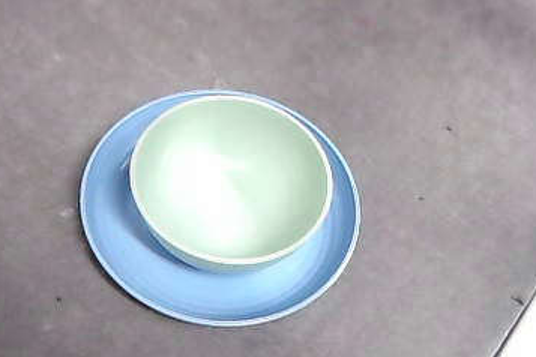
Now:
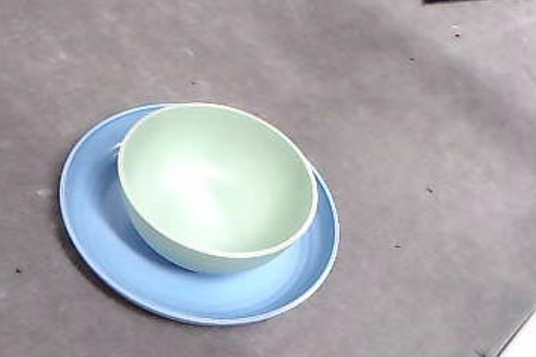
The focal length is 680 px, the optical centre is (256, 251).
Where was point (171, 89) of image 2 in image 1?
[171, 70]
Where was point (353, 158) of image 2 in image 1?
[365, 108]
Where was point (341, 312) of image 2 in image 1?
[372, 281]
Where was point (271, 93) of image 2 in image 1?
[272, 52]
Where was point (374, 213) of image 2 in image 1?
[394, 166]
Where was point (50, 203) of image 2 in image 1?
[74, 223]
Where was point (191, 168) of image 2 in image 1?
[203, 161]
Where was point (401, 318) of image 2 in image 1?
[432, 276]
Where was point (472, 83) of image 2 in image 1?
out of view
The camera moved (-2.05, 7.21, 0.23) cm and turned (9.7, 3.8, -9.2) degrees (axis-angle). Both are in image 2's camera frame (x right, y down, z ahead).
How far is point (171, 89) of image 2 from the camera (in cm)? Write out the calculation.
Match in image 1: (171, 70)
Lens distortion: small
With the camera's turn undone = (171, 70) rotated by (-9.7, -3.8, 9.2) degrees = (149, 173)
Shift in y = 173 - 89 = 84 px
Pixels from centre = 173 - 251 = -78 px
Depth = (focal length * move down - pixels from centre * move ahead) / shift = (680 * 7.21 - (-78) * 0.23) / 84 = (4902.8 - (-17.94)) / 84 = 4920.74 / 84 = 58.6 cm
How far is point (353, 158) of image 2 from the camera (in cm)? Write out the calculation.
Match in image 1: (365, 108)
Lens distortion: small
With the camera's turn undone = (365, 108) rotated by (-9.7, -3.8, 9.2) degrees = (329, 241)
Shift in y = 241 - 158 = 83 px
Pixels from centre = 241 - 251 = -10 px
Depth = (focal length * move down - pixels from centre * move ahead) / shift = (680 * 7.21 - (-10) * 0.23) / 83 = (4902.8 - (-2.3)) / 83 = 4905.1 / 83 = 59.1 cm
